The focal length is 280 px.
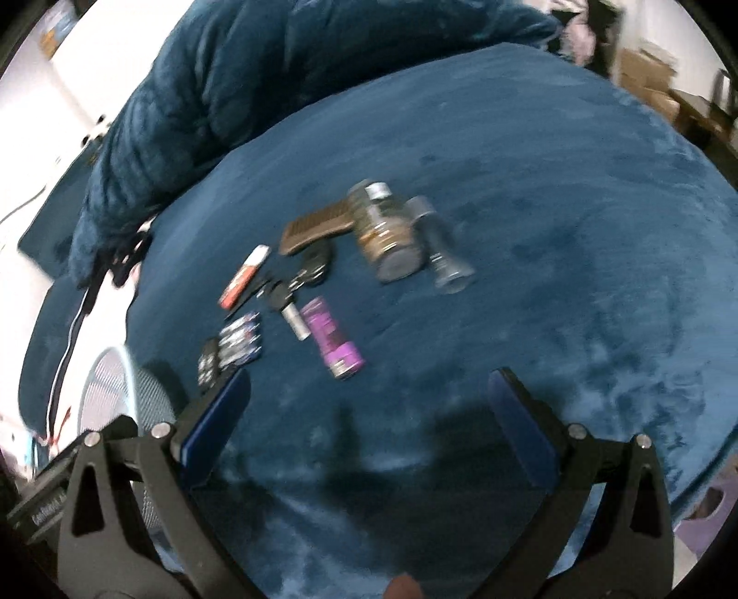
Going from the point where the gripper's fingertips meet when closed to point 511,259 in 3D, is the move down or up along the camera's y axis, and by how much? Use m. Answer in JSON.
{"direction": "up", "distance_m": 0.062}

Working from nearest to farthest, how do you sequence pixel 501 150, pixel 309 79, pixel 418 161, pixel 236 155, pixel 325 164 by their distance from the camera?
pixel 501 150 < pixel 418 161 < pixel 325 164 < pixel 309 79 < pixel 236 155

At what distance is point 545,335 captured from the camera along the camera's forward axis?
0.160 m

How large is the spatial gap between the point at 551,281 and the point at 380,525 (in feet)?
0.674

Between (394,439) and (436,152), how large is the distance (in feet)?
0.967

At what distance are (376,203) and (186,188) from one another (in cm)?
63.0

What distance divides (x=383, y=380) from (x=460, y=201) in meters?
0.172

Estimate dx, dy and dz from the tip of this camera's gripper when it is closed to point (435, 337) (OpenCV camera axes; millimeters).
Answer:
(48, -6, 63)

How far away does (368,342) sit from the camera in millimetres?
211

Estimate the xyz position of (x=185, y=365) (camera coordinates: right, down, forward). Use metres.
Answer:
(-0.208, 0.083, 0.276)

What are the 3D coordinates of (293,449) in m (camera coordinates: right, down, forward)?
(-0.055, 0.118, 0.188)

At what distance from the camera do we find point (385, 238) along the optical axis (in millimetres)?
205

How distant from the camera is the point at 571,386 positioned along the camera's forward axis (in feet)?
0.451

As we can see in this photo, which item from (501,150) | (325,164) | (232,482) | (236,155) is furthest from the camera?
(236,155)

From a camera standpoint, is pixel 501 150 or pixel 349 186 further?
pixel 349 186

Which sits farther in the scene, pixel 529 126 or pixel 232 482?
pixel 529 126

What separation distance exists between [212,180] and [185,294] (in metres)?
0.333

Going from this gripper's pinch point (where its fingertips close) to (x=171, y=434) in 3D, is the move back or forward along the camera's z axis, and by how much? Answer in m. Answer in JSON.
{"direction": "back", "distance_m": 0.066}

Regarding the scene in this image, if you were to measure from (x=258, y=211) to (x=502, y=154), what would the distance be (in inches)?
12.70

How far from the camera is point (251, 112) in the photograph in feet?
1.686

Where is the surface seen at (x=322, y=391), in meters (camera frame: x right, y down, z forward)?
(-0.032, 0.074, 0.204)

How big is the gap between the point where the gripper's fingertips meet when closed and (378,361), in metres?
0.073

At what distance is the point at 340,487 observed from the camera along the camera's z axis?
161mm

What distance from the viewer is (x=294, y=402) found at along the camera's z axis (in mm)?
209

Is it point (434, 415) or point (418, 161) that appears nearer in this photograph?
point (434, 415)

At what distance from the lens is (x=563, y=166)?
0.214 m

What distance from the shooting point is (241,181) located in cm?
45.7
